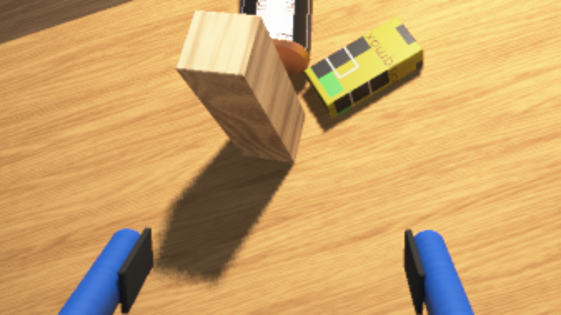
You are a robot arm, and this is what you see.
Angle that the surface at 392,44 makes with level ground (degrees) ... 0
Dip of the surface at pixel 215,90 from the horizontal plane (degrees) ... 90
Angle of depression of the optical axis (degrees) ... 65
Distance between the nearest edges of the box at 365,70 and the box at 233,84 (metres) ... 0.02
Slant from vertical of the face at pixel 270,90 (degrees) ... 0
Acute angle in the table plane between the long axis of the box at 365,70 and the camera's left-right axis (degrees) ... 28
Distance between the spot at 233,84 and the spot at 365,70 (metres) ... 0.15
